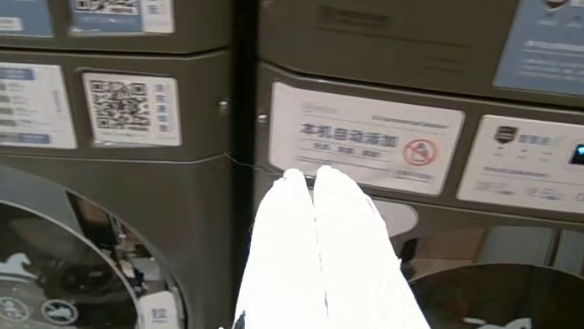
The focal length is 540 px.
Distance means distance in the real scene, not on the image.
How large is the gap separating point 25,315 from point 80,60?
48.8cm

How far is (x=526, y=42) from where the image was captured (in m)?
0.51

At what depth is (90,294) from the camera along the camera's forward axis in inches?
32.24

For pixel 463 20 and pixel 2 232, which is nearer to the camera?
pixel 463 20

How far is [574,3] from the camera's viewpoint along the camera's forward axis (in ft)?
1.59

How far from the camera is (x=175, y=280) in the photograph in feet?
2.58

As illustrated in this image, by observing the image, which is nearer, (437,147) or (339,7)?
(339,7)

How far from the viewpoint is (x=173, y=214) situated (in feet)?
2.35

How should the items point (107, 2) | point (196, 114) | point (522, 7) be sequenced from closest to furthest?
1. point (522, 7)
2. point (107, 2)
3. point (196, 114)

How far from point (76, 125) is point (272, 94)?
0.764 ft

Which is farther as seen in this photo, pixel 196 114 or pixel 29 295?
pixel 29 295

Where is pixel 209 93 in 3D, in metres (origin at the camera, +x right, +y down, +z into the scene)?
(-0.094, -0.080, 0.623)

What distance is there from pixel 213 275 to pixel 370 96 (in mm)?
383

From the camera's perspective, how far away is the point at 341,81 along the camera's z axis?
0.56m

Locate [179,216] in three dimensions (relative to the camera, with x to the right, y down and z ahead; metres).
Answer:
(-0.150, 0.069, 0.718)

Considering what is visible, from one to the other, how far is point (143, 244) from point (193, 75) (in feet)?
0.89

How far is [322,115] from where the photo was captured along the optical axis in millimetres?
586

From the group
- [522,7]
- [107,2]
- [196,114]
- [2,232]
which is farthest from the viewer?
[2,232]

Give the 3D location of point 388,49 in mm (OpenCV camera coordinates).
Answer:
(90, -108, 533)

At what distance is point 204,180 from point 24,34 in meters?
0.26

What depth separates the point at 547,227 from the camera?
0.63m

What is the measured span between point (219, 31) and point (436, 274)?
0.40m

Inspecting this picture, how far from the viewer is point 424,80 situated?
0.54 metres
